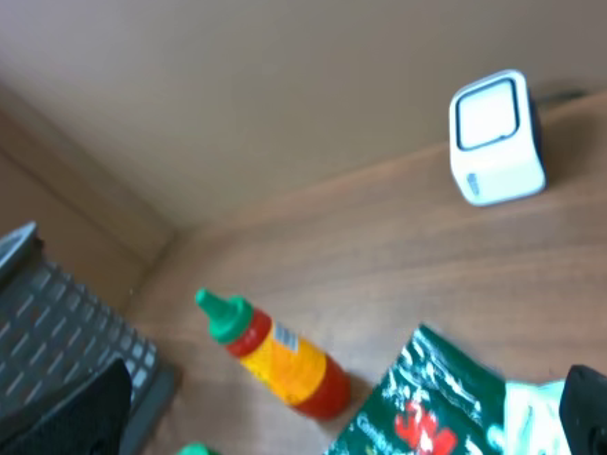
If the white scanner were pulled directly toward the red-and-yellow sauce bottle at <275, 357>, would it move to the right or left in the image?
left

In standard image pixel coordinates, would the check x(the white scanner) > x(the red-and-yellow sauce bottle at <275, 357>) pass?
yes

